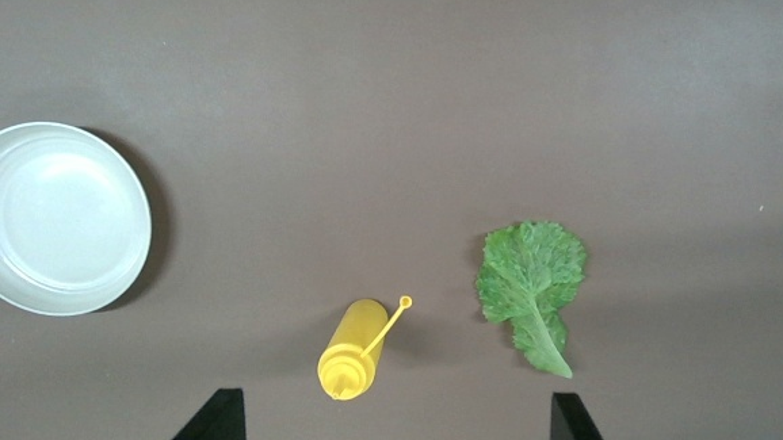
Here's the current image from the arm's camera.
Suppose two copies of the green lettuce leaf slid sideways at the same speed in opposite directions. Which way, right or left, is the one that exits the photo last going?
left
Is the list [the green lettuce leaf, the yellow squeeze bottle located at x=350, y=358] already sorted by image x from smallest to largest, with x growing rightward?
no
